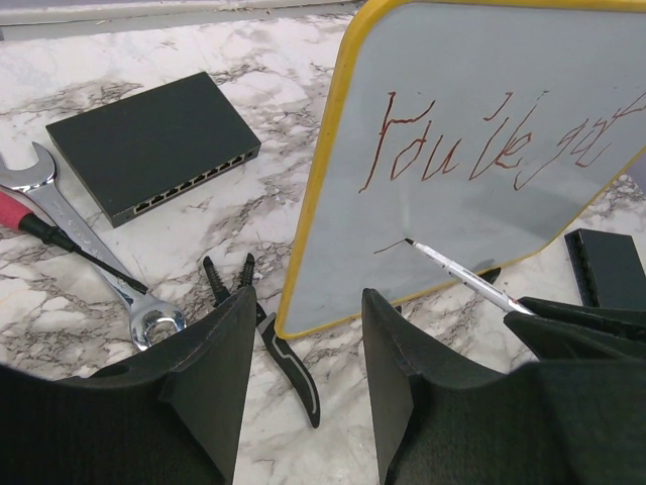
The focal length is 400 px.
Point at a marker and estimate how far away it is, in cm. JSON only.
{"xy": [459, 271], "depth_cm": 27.8}
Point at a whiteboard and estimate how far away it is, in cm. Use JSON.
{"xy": [454, 202], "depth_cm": 27.5}
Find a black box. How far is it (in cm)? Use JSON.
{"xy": [151, 141], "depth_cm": 36.1}
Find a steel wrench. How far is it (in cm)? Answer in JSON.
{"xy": [61, 217], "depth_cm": 32.7}
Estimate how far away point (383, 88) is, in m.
0.16
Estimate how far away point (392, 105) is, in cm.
17.3
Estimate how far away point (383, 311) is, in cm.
11.7
